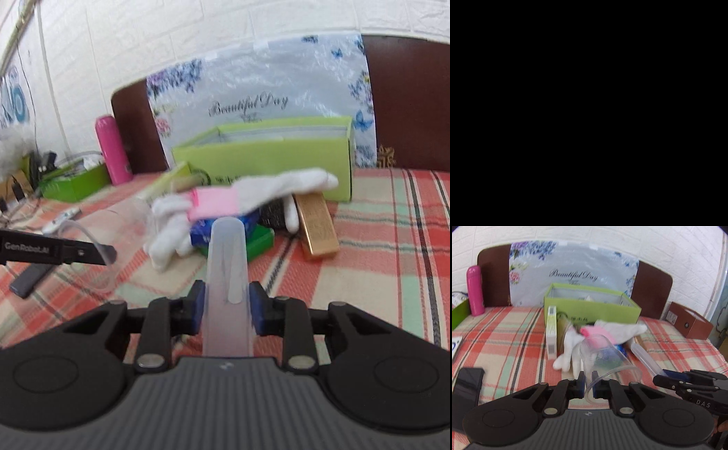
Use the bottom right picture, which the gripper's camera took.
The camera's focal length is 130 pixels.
Question: The white upright box at column 551, row 332 — how wide is it in reality? Reply in plain English.
Answer: It measures about 2.1 cm.

